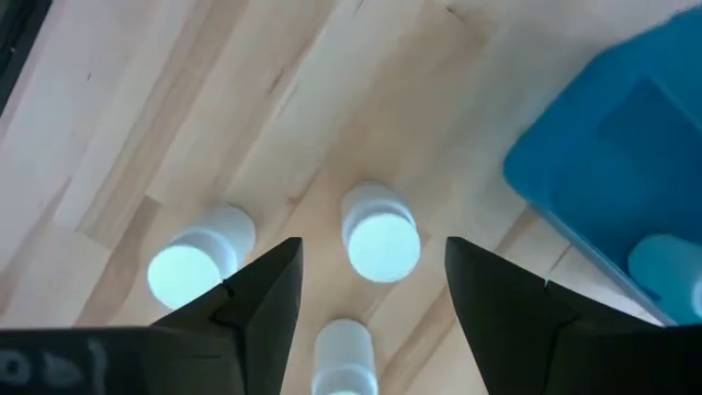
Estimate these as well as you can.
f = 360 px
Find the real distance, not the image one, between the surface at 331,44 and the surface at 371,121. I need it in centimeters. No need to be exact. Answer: 5 centimeters
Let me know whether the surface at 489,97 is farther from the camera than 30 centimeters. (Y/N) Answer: N
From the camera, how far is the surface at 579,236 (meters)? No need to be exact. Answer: 0.23 meters
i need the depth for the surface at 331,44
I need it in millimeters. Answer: 215 millimeters
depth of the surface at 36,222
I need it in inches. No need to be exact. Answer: 9 inches
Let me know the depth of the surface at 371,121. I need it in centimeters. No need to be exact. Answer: 23 centimeters
